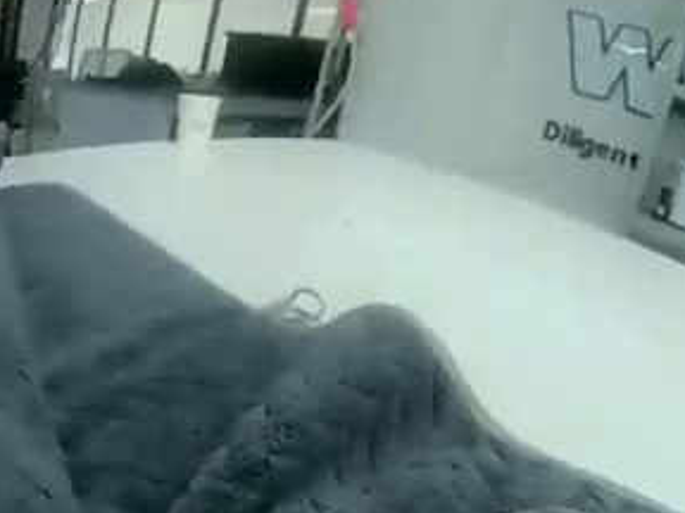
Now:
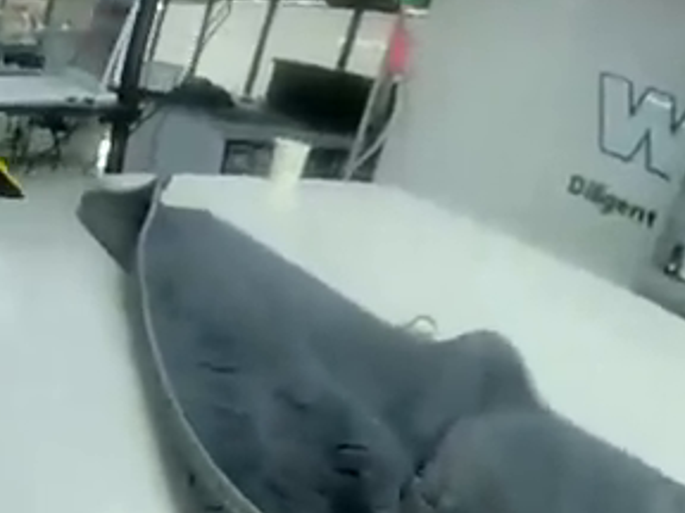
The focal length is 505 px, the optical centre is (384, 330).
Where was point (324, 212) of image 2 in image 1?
[229, 171]
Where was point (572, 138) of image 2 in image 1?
[542, 82]
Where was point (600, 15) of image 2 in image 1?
out of view
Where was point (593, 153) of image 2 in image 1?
[566, 95]
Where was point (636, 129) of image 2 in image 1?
[611, 67]
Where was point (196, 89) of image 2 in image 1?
[139, 69]
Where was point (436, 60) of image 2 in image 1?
[391, 14]
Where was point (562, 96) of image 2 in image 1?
[528, 39]
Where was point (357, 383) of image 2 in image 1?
[134, 423]
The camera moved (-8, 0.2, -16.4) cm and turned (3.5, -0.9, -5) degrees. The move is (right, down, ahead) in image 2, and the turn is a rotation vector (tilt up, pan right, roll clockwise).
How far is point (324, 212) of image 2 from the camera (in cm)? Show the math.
Match in image 1: (229, 171)
Lens distortion: too large to triangulate
Depth ≈ 80.5 cm
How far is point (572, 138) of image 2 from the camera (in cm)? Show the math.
Match in image 1: (542, 82)
Lens distortion: too large to triangulate
Depth ≈ 247.1 cm
